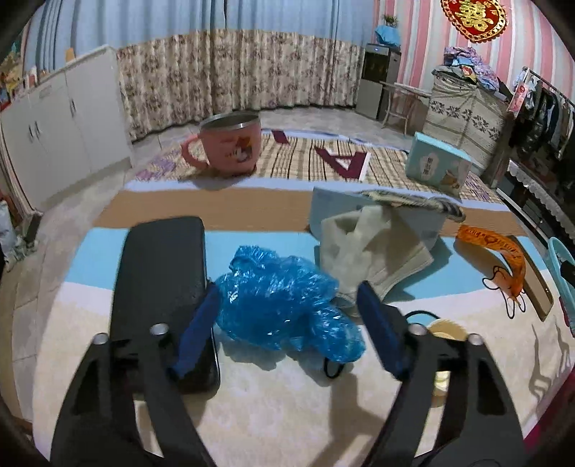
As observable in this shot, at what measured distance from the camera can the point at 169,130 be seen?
1.764 m

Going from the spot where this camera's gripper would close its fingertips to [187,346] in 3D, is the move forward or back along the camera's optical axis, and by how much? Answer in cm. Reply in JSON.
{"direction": "back", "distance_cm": 6.3}

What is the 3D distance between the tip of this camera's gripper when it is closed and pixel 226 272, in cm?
6.4

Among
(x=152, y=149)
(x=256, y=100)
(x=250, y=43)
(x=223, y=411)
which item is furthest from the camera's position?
(x=256, y=100)

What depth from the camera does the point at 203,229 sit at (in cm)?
18.8

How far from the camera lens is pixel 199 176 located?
0.898 feet

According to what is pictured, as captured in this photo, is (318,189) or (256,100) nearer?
(318,189)

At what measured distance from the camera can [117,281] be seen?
5.32 inches

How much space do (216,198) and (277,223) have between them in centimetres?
7.9

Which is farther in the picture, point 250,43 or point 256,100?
point 256,100

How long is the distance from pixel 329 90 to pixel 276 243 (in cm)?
284.3

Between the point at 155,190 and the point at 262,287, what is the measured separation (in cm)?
22.0

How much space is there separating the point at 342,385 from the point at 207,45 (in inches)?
89.31

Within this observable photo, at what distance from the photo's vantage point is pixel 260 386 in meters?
0.110

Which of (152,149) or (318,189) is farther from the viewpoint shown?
(152,149)

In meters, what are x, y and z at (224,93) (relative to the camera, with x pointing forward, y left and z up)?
(1.824, 0.620, 1.327)

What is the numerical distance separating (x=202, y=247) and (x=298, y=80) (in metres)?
2.618

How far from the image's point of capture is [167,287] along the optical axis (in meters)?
0.140

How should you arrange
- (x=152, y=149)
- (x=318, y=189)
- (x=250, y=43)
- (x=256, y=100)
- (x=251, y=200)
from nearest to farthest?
(x=318, y=189) → (x=251, y=200) → (x=152, y=149) → (x=250, y=43) → (x=256, y=100)

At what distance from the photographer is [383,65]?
76.85 inches

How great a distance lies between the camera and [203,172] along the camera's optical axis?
11.05 inches

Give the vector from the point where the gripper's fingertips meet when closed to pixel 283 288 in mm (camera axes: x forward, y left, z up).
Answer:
(-13, 2, 2)

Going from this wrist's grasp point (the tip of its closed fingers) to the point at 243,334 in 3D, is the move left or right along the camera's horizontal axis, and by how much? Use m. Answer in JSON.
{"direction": "left", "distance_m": 0.025}

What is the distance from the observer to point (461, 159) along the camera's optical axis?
0.262 m

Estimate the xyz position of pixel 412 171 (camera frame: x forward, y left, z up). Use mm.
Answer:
(319, -207, 95)

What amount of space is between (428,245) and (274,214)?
161mm

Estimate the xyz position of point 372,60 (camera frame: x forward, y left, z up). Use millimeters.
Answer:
(2019, -1059, 2081)
